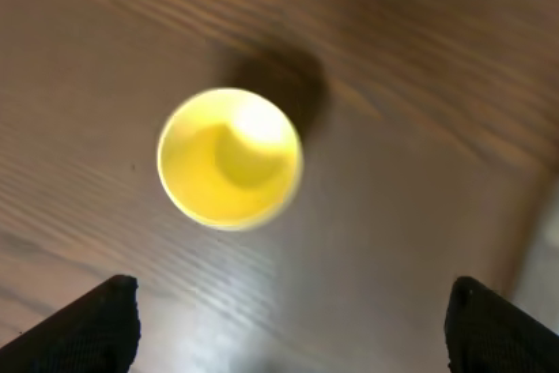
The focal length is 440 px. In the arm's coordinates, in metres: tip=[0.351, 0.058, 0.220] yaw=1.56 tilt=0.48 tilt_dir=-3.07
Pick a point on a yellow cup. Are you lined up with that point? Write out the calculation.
Yellow cup: pixel (230, 144)
Where the gripper would land: (297, 197)
Gap right in the image: about -0.049 m
Gap up in the image: about 0.037 m
Image right, in the arm's axes = (cos(yaw), sin(yaw)) = (cos(1.56), sin(1.56)) = (0.011, 1.000)
Image up, in the arm's axes = (-sin(yaw), cos(yaw)) = (-1.000, 0.011)
Move = gap right * image right + gap up * image up = -0.049 * (0.011, 1.000) + 0.037 * (-1.000, 0.011) = (-0.038, -0.049) m
Target = tip + move = (0.351, 0.058) + (-0.038, -0.049) = (0.313, 0.009) m
Length of the move = sqrt((-0.038)^2 + (-0.049)^2) = 0.062 m
Lined up (within 0.02 m)? 0.062 >= 0.02, so no
